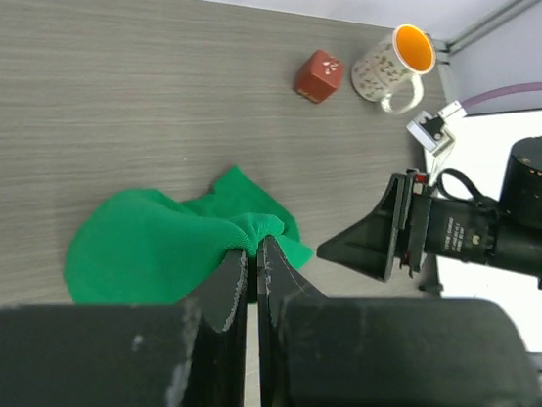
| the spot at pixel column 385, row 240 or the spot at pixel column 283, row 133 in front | the spot at pixel column 385, row 240 |
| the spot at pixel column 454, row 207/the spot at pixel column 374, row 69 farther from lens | the spot at pixel column 374, row 69 |
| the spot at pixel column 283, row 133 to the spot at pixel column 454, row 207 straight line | 13.0 inches |
